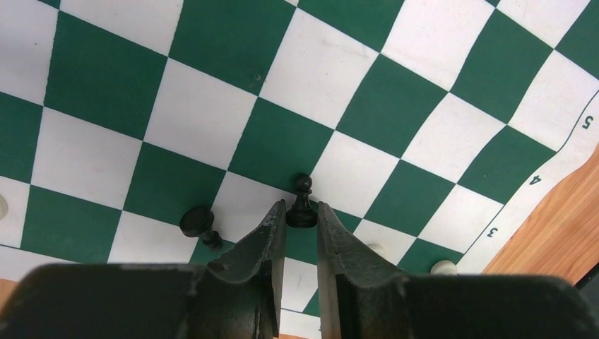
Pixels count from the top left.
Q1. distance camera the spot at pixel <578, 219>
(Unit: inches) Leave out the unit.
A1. 7.3

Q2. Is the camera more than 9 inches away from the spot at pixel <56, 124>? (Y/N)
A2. N

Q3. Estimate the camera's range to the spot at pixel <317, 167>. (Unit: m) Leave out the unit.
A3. 0.145

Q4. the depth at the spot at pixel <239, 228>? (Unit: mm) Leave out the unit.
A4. 154

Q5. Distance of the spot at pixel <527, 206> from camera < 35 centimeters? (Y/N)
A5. Y

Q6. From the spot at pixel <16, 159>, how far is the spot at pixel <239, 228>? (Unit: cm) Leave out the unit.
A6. 9.7

